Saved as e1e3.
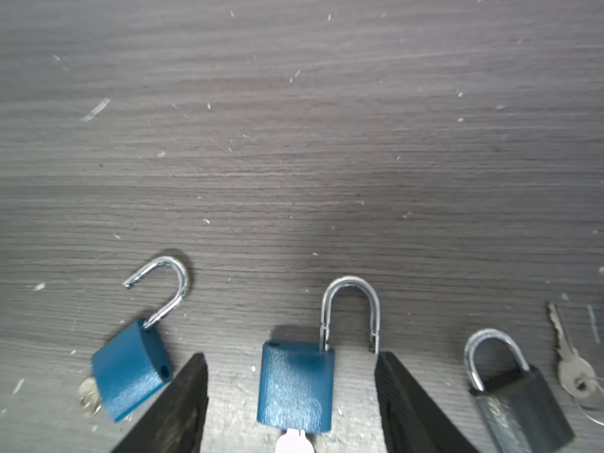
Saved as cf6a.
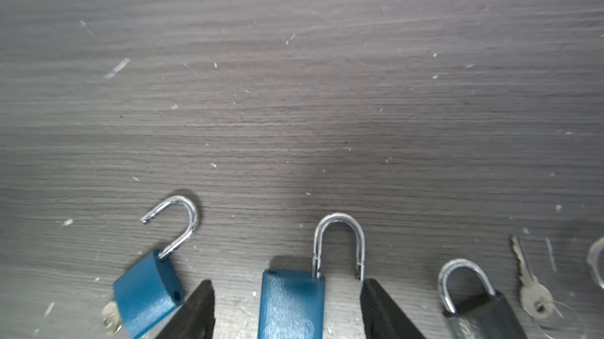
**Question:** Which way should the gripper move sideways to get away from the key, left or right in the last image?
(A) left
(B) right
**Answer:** A

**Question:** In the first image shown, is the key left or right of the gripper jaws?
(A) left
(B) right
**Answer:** B

